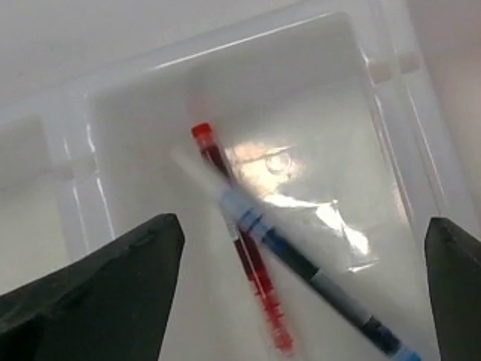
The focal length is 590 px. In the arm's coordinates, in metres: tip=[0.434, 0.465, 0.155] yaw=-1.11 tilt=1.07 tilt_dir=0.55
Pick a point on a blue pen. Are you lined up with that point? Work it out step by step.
Blue pen: pixel (241, 208)
Where the gripper would land, going straight down: (355, 246)
Error right in the image ≈ -0.053 m
Error up in the image ≈ 0.017 m
Image right, in the arm's axes = (cos(yaw), sin(yaw)) = (cos(-1.11), sin(-1.11)) = (0.445, -0.896)
Image up, in the arm's axes = (-sin(yaw), cos(yaw)) = (0.896, 0.445)
Move = error right × image right + error up × image up = -0.053 × (0.445, -0.896) + 0.017 × (0.896, 0.445) = (-0.008, 0.055) m
New position = tip + move = (0.434, 0.465) + (-0.008, 0.055) = (0.426, 0.520) m
Distance to move = √((-0.008)² + 0.055²) = 0.056 m
Lined up (within 0.02 m)? 0.056 ≥ 0.02, so no
